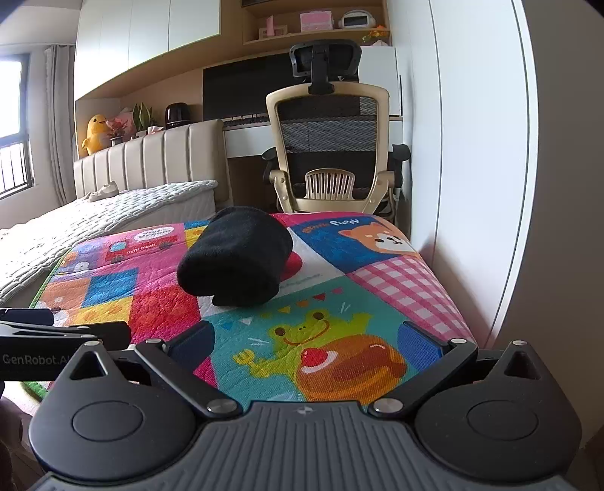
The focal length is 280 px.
how far apart the spot at 113,152 and the spot at 474,163
(Unit: m) Number only.
=> 1.96
how far away is the spot at 234,143 from the camera in this shot
(Unit: m) Number only.
=> 1.37
I need to know if the spot at 168,213 is closer than 2 metres to the camera.
=> Yes
how far between the spot at 234,143 and the spot at 342,312
(Unit: m) Number only.
=> 1.32
The spot at 113,152 — depth, in m? Number only.
=> 1.46
